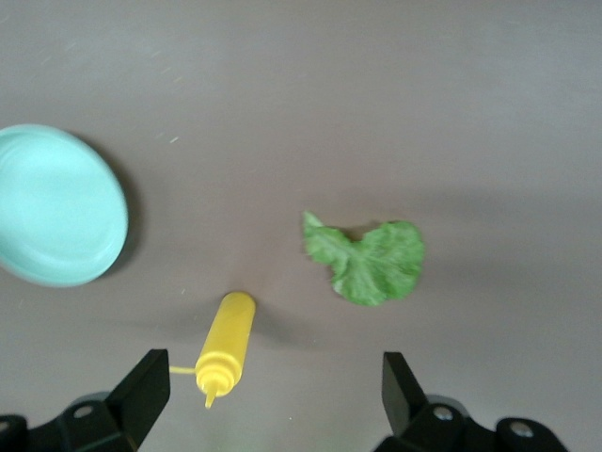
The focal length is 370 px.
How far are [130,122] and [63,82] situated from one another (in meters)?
0.086

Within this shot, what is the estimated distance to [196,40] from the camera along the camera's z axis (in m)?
0.401

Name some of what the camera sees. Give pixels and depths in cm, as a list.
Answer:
- mint-green plate (56, 205): 46.3 cm
- ruffled lettuce leaf (373, 262): 46.3 cm
- yellow squeeze bottle (229, 344): 39.1 cm

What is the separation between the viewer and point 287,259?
48.0cm

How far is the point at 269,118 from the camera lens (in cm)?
42.4

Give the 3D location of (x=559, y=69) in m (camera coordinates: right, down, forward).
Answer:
(0.282, -0.175, 0.398)

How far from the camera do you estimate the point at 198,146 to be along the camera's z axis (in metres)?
0.438

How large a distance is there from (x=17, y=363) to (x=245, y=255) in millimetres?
402

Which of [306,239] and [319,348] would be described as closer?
[306,239]

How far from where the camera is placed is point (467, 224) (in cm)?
45.6

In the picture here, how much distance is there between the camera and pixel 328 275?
0.485 meters

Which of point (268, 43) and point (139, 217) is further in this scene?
point (139, 217)

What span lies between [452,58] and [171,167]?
349mm

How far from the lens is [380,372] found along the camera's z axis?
530 mm

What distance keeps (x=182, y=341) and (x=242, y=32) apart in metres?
0.415

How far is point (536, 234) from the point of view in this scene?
17.95 inches

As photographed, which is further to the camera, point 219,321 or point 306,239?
point 306,239

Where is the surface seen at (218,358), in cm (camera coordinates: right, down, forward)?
(-8.7, 13.4, 37.1)
